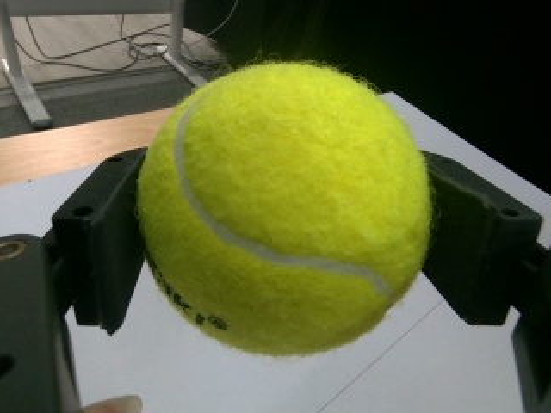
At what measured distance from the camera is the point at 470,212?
0.086 m

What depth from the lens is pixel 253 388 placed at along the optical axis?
0.841 ft

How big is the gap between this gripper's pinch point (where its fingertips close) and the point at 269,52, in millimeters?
1906

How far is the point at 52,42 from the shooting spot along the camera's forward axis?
1.891 meters

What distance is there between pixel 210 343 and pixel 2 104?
1659 millimetres

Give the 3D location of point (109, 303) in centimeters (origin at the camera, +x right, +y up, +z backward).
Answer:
(-3.7, -2.1, -8.0)

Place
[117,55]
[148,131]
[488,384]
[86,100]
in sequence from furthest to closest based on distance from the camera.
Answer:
[117,55]
[86,100]
[148,131]
[488,384]

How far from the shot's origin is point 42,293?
0.060 metres

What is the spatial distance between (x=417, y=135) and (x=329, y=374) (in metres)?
0.435

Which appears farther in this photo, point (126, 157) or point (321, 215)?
point (126, 157)

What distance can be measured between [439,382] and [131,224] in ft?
0.976

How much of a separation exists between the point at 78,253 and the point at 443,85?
50.79 inches

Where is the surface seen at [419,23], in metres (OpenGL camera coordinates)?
(0.449, 0.576, -1.199)

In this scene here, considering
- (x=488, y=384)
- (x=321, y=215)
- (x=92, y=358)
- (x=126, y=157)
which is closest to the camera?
(x=321, y=215)

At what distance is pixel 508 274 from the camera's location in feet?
0.274

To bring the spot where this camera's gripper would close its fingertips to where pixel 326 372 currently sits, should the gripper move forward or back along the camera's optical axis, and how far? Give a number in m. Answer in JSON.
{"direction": "forward", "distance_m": 0.171}

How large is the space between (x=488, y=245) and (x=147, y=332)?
0.243 meters

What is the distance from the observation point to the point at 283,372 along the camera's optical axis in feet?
0.884

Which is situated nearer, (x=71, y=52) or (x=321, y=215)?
(x=321, y=215)

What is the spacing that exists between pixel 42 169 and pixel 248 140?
0.387 meters

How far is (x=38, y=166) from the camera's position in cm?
37.8

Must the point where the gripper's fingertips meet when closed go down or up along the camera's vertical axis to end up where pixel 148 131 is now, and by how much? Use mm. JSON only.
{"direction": "up", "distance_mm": 91}

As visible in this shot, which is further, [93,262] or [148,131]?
[148,131]

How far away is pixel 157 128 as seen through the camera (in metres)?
0.479

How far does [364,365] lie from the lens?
0.959ft

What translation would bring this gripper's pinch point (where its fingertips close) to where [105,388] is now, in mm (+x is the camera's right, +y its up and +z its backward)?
(-106, -121, -123)

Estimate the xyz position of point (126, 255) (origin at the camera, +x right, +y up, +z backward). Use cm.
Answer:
(-3.6, -1.2, -8.8)
